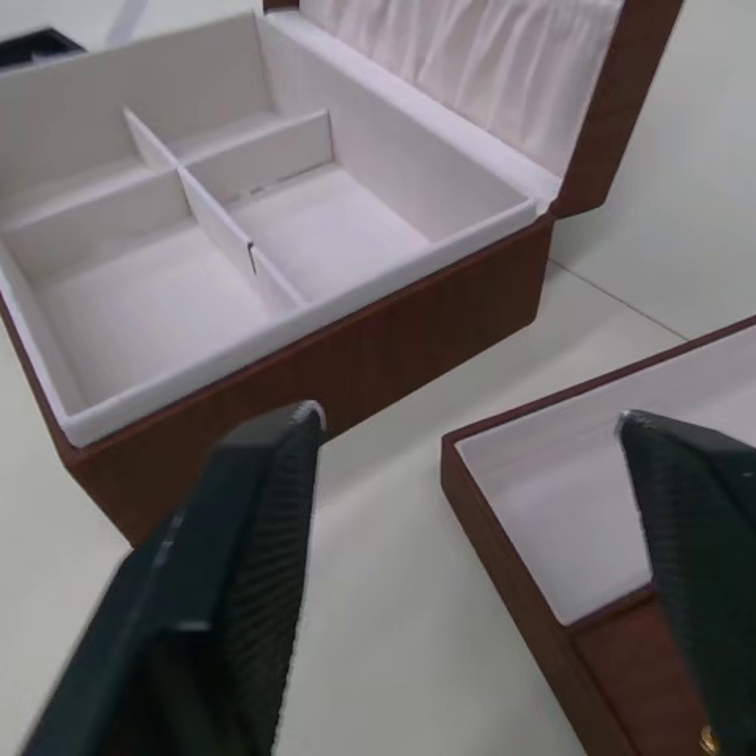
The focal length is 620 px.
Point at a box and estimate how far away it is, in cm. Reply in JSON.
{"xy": [227, 224], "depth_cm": 25.1}
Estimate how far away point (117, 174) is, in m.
0.310
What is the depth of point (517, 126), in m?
0.237
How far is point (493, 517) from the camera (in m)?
0.171
